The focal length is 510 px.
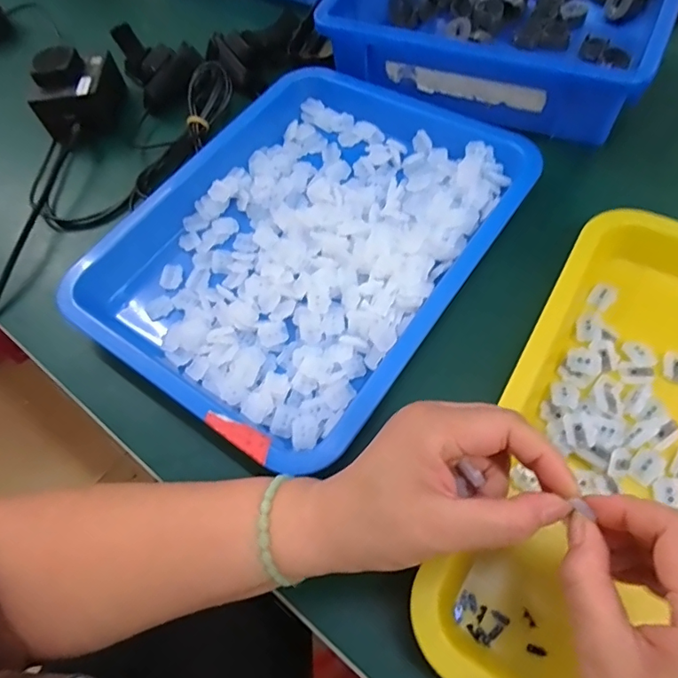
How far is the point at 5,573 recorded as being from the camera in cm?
25.7

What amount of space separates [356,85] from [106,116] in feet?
0.86

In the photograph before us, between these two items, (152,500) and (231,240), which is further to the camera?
(231,240)

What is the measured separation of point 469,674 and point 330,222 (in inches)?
12.45

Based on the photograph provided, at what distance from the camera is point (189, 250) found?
0.43m

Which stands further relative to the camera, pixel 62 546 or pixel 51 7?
pixel 51 7

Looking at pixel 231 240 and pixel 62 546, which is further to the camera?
pixel 231 240

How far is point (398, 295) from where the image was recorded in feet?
1.21

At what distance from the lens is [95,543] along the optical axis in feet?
0.87

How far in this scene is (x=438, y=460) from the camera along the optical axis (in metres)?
0.24

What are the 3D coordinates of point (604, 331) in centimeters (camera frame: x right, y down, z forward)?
(18.4, -0.5, 35.1)

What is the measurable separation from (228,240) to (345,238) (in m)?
0.10

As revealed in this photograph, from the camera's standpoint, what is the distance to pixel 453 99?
469mm

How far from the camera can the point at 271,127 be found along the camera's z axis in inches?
19.29

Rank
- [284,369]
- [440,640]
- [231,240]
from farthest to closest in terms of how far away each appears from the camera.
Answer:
1. [231,240]
2. [284,369]
3. [440,640]

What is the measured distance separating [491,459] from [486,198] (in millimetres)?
240

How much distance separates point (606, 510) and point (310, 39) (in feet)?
1.77

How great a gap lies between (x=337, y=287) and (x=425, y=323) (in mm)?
78

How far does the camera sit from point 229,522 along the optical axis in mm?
271

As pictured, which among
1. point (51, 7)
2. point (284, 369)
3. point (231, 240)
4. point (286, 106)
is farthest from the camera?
point (51, 7)

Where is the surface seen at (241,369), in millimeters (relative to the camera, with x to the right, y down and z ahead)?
(-68, 21, 355)

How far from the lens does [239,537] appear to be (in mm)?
266

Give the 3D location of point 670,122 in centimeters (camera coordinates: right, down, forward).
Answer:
(32.1, -21.0, 49.1)
